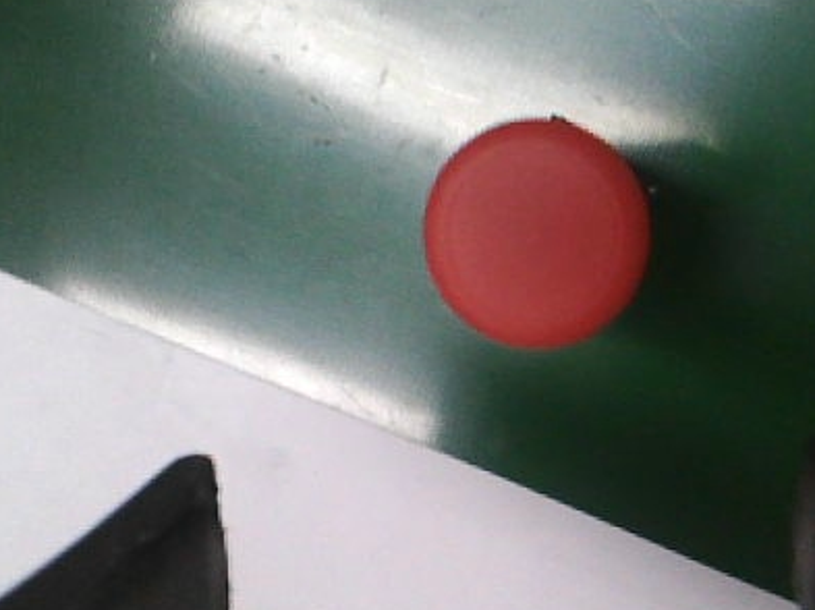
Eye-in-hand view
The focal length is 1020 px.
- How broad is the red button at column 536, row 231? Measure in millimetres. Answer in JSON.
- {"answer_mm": 36}
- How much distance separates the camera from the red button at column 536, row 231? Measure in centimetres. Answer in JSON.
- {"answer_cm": 16.4}
